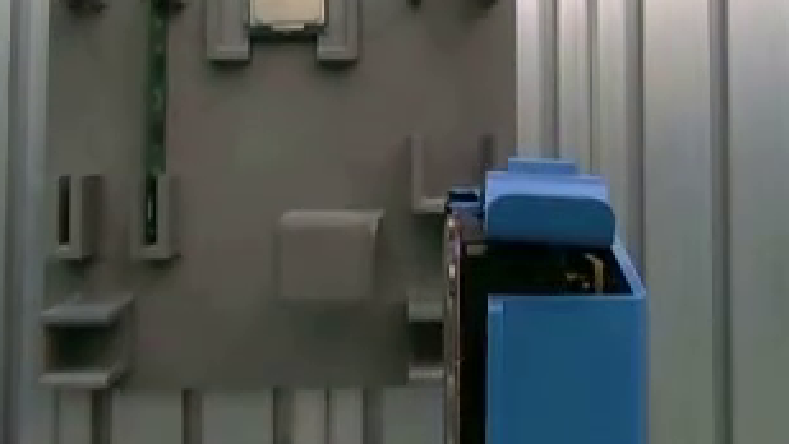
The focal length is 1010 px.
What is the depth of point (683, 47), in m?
0.465
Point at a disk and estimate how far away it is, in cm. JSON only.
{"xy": [557, 361], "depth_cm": 12.5}
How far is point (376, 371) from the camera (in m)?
0.443
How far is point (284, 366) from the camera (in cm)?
44.0
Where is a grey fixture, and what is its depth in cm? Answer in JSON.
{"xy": [289, 248], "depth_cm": 30.7}
